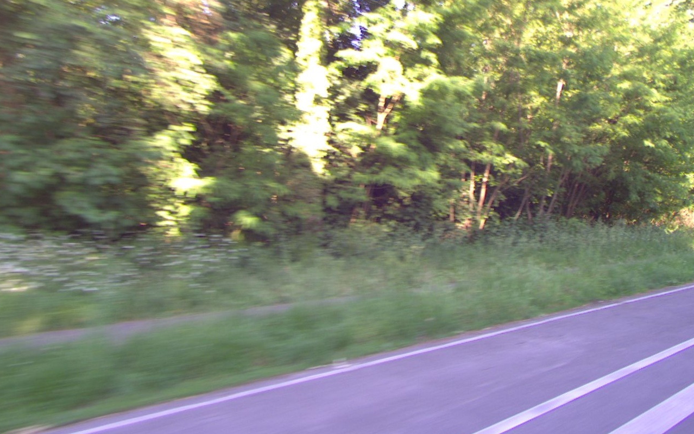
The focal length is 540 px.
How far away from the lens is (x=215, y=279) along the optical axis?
9704 millimetres

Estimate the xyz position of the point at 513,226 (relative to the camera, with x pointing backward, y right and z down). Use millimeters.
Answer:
(-19939, 6147, 348)

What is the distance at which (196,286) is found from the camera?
9316 mm

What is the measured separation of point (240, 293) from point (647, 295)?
766cm

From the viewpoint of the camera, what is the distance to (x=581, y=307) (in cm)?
899

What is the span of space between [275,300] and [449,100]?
30.8ft

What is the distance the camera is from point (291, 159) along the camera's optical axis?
15.7 m

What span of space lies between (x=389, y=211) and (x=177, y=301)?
9326 millimetres

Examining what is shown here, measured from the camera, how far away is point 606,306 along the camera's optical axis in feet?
29.4

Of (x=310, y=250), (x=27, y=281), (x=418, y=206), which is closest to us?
(x=27, y=281)

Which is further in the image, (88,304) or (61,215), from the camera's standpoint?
(61,215)

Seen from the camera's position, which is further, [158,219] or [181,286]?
[158,219]

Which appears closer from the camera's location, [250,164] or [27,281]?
[27,281]

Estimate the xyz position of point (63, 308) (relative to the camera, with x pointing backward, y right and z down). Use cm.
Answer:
(-758, -400, 124)

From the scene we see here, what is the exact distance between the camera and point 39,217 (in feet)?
31.9

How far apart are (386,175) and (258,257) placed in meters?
4.79

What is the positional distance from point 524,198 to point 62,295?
19533mm

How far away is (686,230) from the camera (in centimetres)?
2853

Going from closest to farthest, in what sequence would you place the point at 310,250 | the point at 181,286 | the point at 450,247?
the point at 181,286 → the point at 310,250 → the point at 450,247

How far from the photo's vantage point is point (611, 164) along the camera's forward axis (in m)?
21.7

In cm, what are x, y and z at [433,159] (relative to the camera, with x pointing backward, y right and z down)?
(-1576, 254, -161)

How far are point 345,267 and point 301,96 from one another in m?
5.97

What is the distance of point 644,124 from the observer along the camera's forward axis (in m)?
23.1
